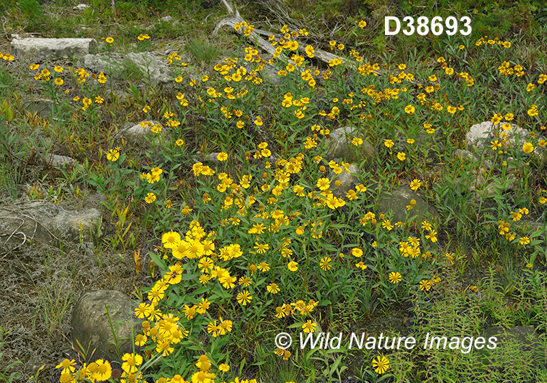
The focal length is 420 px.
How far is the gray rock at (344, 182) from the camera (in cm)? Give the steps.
Edge pixels: (343, 168), (343, 197)
Real size ~ 26.3 cm
Size in pixels = 197 - 168 = 29 px
Distance = focal length * real size / size in pixels = 420 * 26.3 / 29 = 380.9 cm
